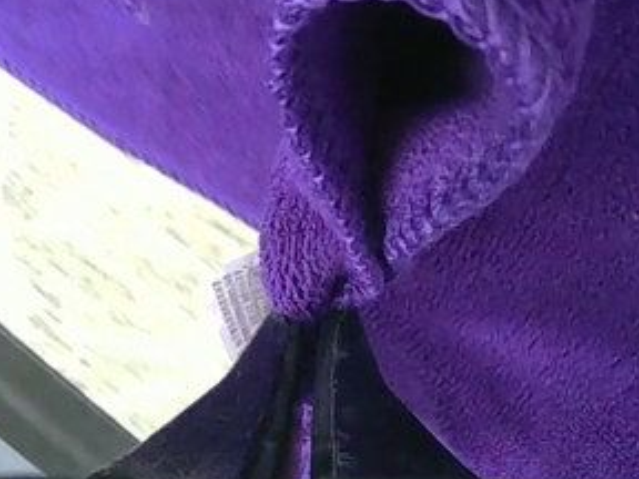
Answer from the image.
In this picture, how far from the camera is point (83, 258)? A rough figure will do.
27 cm
How far back from the lens is point (178, 462)? A rough figure will do.
8 cm
Let me know the depth of point (551, 258). A rough figure will do.
14 cm
Which is nearer in depth, point (5, 457) or point (222, 25)?
point (222, 25)
how far away is point (94, 278) from the camera in this shot
A rough figure will do.
28 cm
What's the range from the camera to point (296, 349)? A rough figure will do.
12 cm
How far is point (5, 457) to point (222, 25)? A rough figure will do.
37 cm
Find the distance between point (178, 462) and point (296, 349). A rough figure will do.
4 cm
